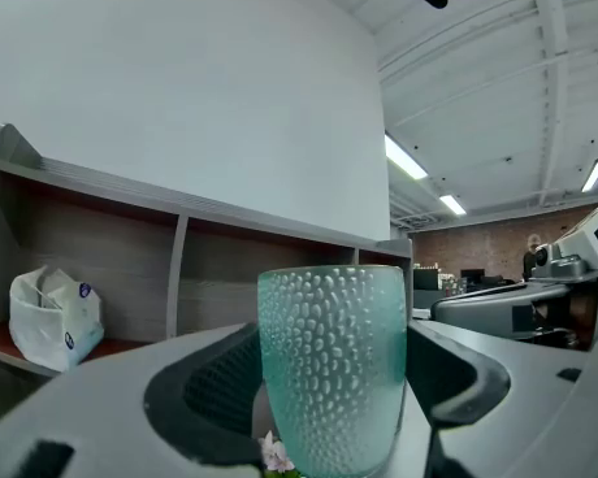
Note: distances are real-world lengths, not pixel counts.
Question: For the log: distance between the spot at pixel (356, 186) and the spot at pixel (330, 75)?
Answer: 46.0 centimeters

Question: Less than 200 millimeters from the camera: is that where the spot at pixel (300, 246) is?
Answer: no

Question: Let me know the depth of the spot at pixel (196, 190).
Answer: 36.2 centimeters

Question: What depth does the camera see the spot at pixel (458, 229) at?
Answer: 412.7 centimeters

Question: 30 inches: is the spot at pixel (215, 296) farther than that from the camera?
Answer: no

